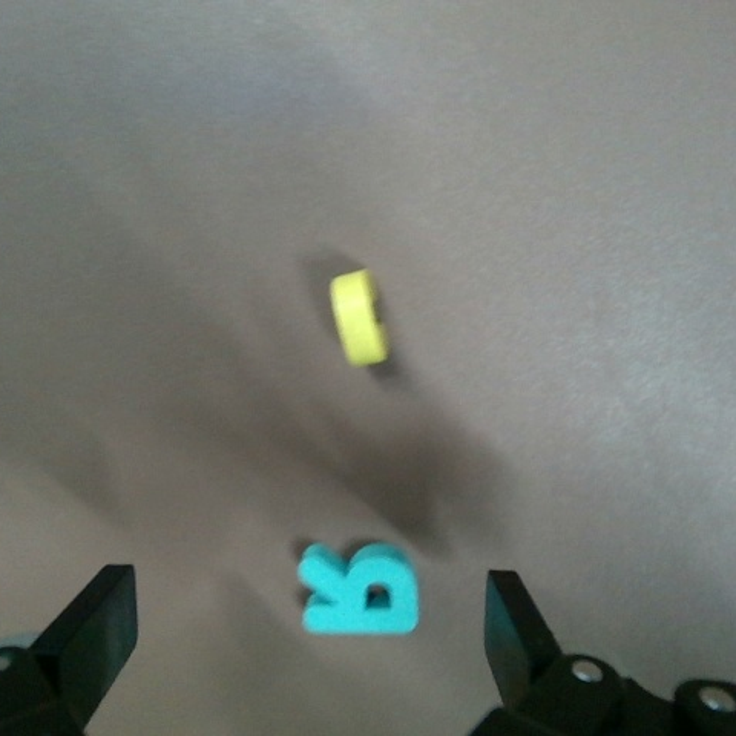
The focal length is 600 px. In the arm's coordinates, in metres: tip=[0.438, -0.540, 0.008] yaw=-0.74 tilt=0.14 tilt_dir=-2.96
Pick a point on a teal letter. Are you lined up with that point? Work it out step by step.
Teal letter: at (359, 591)
Going straight down, the gripper lands at: (317, 579)
Gap right in the picture ≈ 0.012 m
Gap up in the picture ≈ -0.004 m
Picture right, in the arm's axes = (cos(yaw), sin(yaw)) = (cos(-0.74), sin(-0.74)) = (0.738, -0.674)
Picture up, in the arm's axes = (-sin(yaw), cos(yaw)) = (0.674, 0.738)
Move = gap right * picture right + gap up * picture up = 0.012 * (0.738, -0.674) + (-0.004) * (0.674, 0.738) = (0.006, -0.011) m
New position = tip + move = (0.438, -0.540) + (0.006, -0.011) = (0.444, -0.551) m
Distance to move = sqrt(0.006^2 + (-0.011)^2) = 0.013 m
Lined up (within 0.02 m)? 0.013 < 0.02, so yes
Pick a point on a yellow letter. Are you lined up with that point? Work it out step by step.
Yellow letter: at (359, 318)
Going straight down, the gripper lands at: (317, 579)
Gap right in the picture ≈ 0.015 m
Gap up in the picture ≈ 0.077 m
Picture right, in the arm's axes = (cos(yaw), sin(yaw)) = (cos(-0.74), sin(-0.74)) = (0.738, -0.674)
Picture up, in the arm's axes = (-sin(yaw), cos(yaw)) = (0.674, 0.738)
Move = gap right * picture right + gap up * picture up = 0.015 * (0.738, -0.674) + 0.077 * (0.674, 0.738) = (0.063, 0.047) m
New position = tip + move = (0.438, -0.540) + (0.063, 0.047) = (0.501, -0.493) m
Distance to move = sqrt(0.063^2 + 0.047^2) = 0.079 m
Lined up (within 0.02 m)? 0.079 >= 0.02, so no
